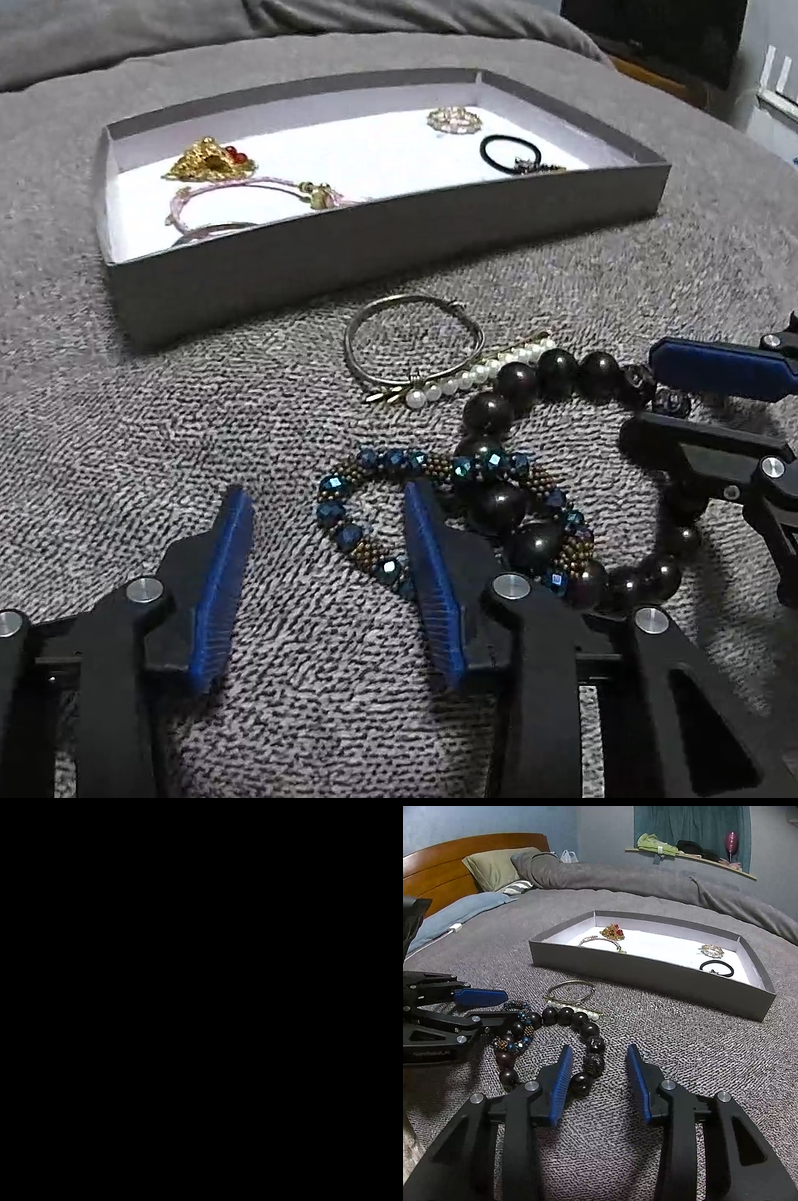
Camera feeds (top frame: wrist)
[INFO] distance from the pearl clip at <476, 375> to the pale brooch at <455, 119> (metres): 0.251
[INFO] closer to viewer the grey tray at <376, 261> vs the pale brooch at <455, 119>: grey tray
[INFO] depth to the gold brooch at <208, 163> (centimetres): 23.8
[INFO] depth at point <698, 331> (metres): 0.178
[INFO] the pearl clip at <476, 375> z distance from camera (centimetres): 15.0
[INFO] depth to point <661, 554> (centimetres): 11.4
